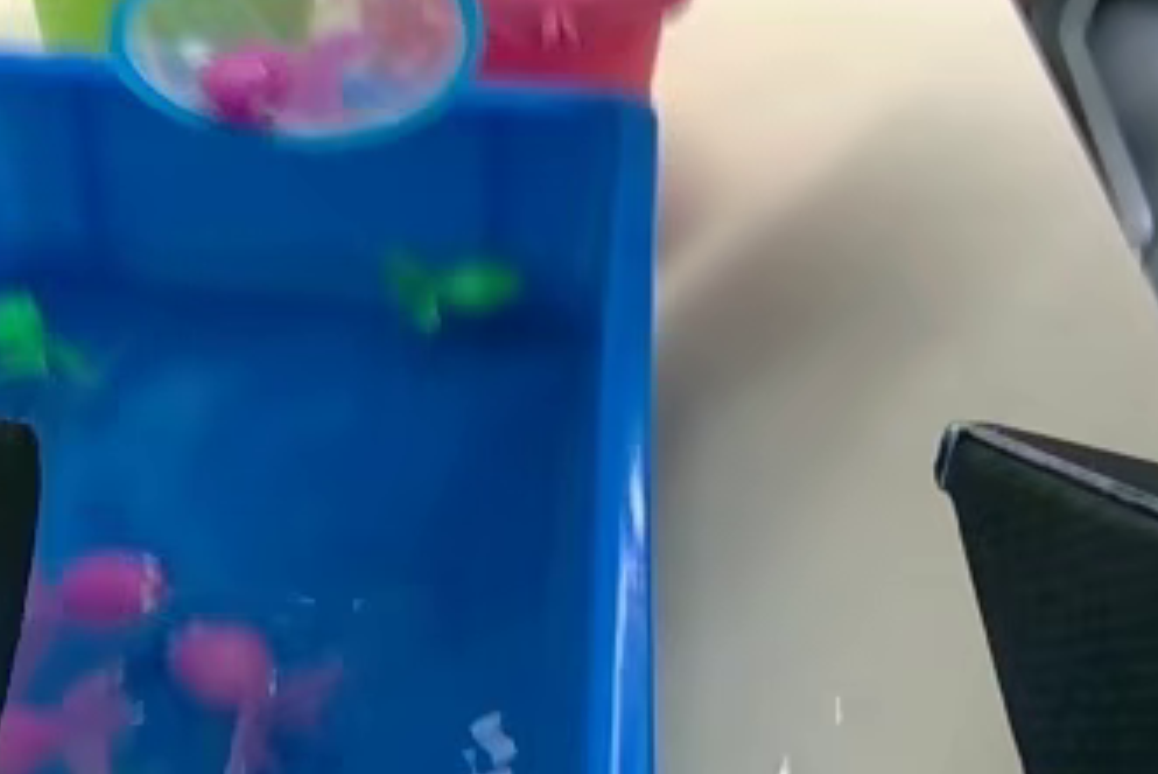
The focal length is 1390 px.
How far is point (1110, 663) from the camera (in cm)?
7.9
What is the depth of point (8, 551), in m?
0.09
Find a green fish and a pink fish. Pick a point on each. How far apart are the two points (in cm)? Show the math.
Green fish: pixel (474, 285), depth ≈ 37.4 cm
Pink fish: pixel (218, 660), depth ≈ 28.3 cm
Offset in the image plane ≈ 10.0 cm
Depth offset = 37.4 - 28.3 = 9.1 cm
Total distance = √(offset in the image plane² + depth offset²) = √(10.0² + 9.1²) = 13.5 cm
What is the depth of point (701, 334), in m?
0.41
